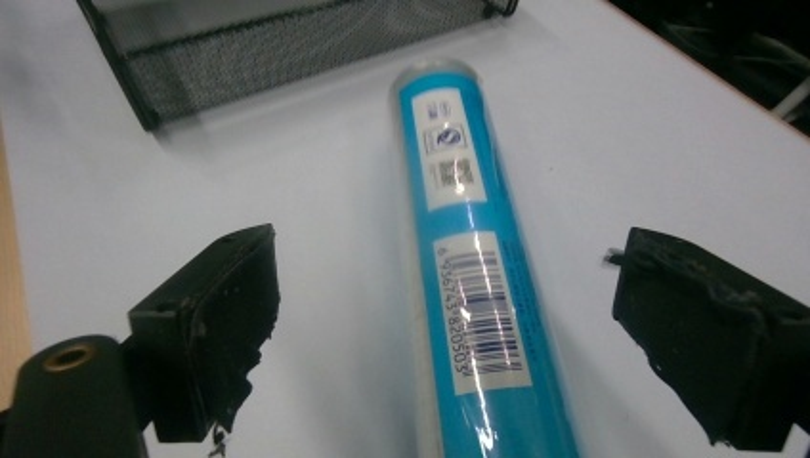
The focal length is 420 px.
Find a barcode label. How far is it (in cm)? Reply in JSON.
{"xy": [484, 344], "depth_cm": 14.5}
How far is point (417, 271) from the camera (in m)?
0.172
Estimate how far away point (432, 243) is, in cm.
17.1
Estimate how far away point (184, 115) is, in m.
0.257
